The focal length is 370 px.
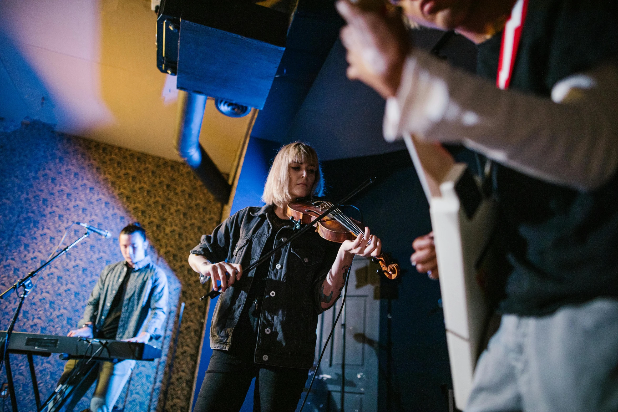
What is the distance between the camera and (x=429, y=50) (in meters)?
2.89

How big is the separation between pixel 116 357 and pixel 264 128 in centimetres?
252

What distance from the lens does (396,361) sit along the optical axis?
4.02 meters

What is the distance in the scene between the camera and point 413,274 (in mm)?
4207

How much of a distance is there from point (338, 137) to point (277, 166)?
225 centimetres

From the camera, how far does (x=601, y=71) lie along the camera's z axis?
51cm

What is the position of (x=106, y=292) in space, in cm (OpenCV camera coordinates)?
(-187, 80, 344)

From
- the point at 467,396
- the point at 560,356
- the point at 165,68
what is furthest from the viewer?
the point at 165,68

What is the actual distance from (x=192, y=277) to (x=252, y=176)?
85.6 inches

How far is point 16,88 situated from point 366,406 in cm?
537

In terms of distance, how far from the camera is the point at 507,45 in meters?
0.72

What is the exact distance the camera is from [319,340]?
4633 mm

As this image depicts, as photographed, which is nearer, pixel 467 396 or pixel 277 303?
pixel 467 396

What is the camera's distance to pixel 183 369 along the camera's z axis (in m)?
4.96

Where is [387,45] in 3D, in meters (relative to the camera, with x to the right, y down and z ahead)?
(0.10, -0.21, 0.49)

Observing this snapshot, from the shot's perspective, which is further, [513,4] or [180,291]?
[180,291]

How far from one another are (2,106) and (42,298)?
8.15 feet

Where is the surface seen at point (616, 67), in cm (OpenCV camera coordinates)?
(42, -19, 51)

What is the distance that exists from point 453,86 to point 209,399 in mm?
1385

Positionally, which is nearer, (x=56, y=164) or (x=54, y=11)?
(x=54, y=11)

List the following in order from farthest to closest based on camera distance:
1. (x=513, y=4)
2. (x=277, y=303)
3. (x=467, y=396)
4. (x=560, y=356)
(x=277, y=303) > (x=513, y=4) > (x=467, y=396) > (x=560, y=356)

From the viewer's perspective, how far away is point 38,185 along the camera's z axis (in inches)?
198

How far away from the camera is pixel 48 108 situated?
15.3ft
